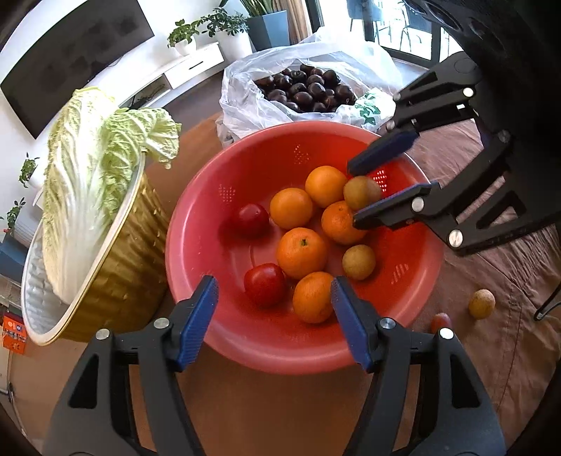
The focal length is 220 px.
Measured from the camera, the farther of the red bowl at pixel 196,224 and the orange at pixel 311,296 is the red bowl.
The spot at pixel 203,383 has a depth from the camera of 138 mm.
The orange at pixel 311,296 and the red bowl at pixel 196,224 are 104 mm apart.
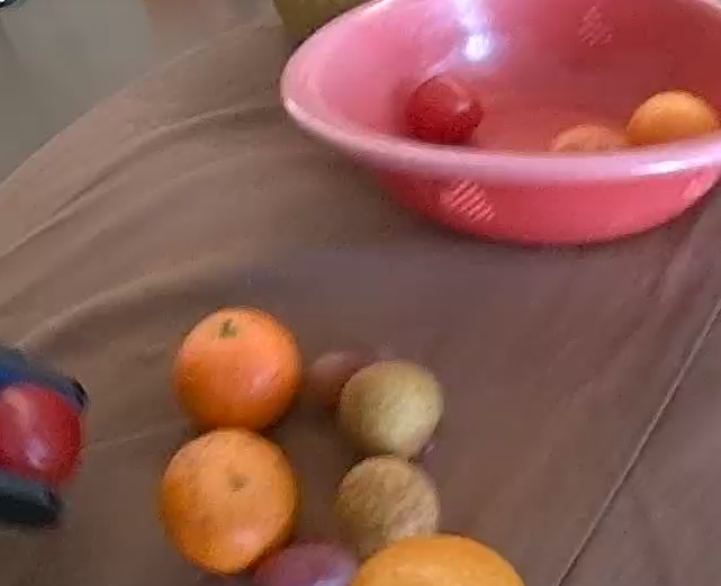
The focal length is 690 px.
Measured from the camera, the farther of the red bowl at pixel 524,205 and the spot at pixel 173,170 is the spot at pixel 173,170.
The tomato at pixel 442,108 has a depth from the camera of 285 mm.
The tomato at pixel 442,108 and the red bowl at pixel 524,205 are 97 mm apart.
